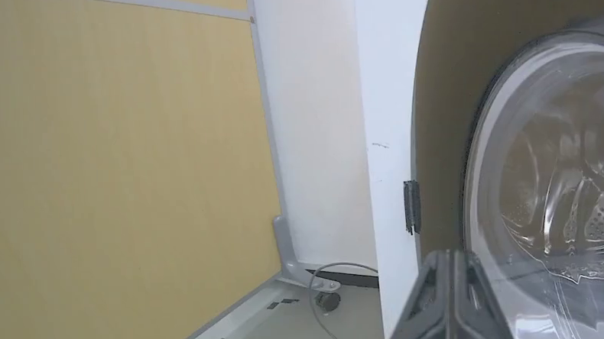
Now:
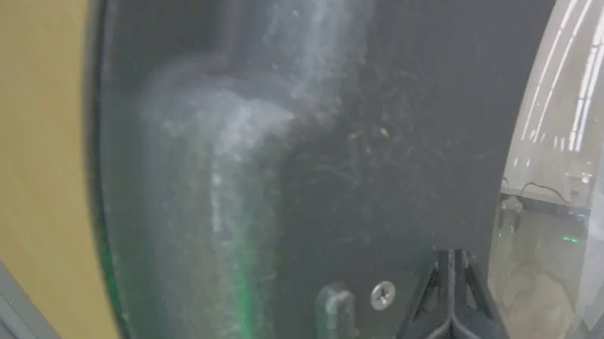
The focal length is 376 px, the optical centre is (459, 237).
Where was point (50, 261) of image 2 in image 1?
out of view
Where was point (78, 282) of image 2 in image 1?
out of view
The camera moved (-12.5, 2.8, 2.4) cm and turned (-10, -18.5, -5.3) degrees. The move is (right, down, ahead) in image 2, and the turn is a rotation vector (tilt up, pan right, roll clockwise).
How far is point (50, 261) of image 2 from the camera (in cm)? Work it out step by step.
Same point in image 1: out of view, so can't triangulate
Depth by eye ~ 49.8 cm
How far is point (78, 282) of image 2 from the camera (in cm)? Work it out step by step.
Same point in image 1: out of view, so can't triangulate
Depth by eye ~ 53.1 cm
